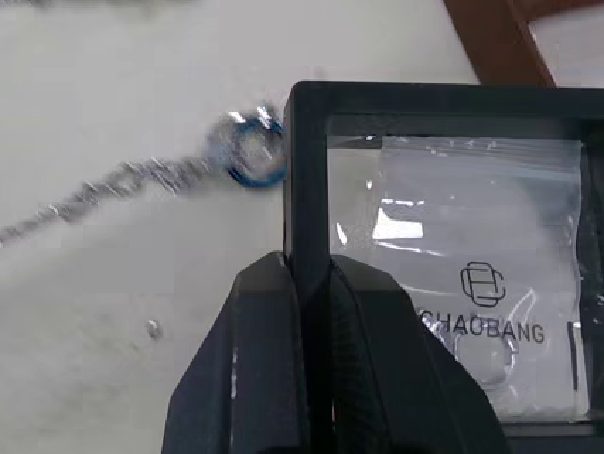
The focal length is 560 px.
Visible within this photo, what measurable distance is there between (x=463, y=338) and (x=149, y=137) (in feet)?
0.355

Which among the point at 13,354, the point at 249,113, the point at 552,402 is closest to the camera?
the point at 552,402

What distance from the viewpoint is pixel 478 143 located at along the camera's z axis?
4.51 inches

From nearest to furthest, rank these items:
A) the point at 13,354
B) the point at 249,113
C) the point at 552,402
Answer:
the point at 552,402, the point at 13,354, the point at 249,113

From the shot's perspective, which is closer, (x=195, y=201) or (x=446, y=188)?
(x=446, y=188)

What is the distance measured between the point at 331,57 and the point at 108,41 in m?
0.072

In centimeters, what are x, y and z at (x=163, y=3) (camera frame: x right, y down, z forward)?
(-4.6, -7.4, 18.0)

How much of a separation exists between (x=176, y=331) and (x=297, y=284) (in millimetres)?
67

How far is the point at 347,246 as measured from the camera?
4.23 inches

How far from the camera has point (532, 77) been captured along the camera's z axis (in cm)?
15.9

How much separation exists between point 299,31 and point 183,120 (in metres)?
0.050

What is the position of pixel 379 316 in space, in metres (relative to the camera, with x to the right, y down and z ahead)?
(0.010, 0.012, 0.074)

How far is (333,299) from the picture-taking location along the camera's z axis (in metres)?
0.089

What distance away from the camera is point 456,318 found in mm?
104

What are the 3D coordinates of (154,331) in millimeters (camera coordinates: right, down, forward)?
(-40, 29, 148)

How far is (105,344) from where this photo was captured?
0.477ft

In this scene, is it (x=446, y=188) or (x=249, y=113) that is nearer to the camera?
(x=446, y=188)

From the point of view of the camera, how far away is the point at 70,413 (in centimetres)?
13.9

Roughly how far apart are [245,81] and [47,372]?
10.3 cm

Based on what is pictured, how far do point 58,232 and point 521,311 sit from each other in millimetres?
120

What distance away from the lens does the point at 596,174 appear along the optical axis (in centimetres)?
11.3

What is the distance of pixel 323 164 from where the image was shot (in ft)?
0.339

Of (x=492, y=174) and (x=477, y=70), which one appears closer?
(x=492, y=174)
